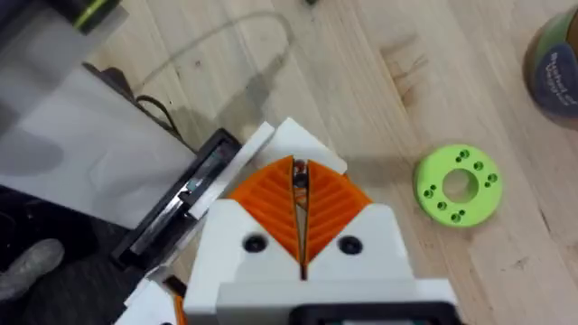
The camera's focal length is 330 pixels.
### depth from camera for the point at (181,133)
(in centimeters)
~38.9 cm

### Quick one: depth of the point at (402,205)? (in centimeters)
~37.1 cm

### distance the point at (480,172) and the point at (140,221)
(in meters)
~0.327 m

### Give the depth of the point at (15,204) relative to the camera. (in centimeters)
~135.3 cm

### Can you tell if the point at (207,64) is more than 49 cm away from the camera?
no

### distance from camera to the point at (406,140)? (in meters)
~0.372 m

